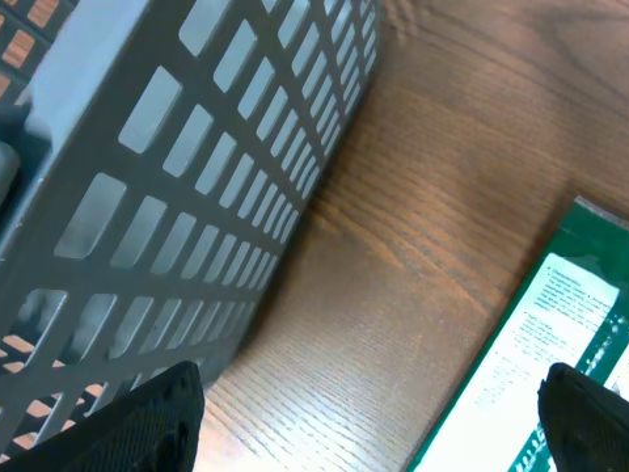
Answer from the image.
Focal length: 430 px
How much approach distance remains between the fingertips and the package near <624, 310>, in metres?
approximately 0.159 m
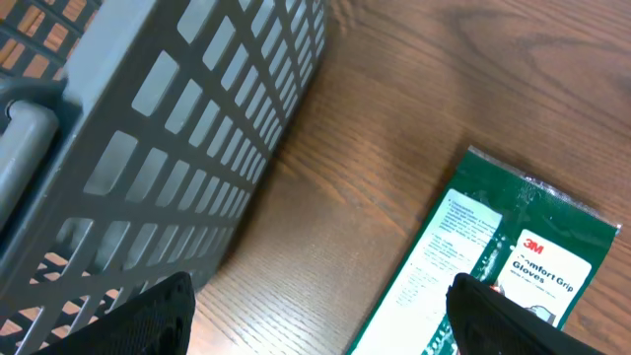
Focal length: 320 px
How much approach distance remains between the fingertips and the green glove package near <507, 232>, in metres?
approximately 0.160 m
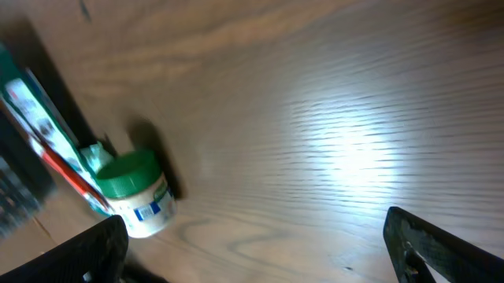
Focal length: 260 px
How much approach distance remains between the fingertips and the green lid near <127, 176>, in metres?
approximately 0.147 m
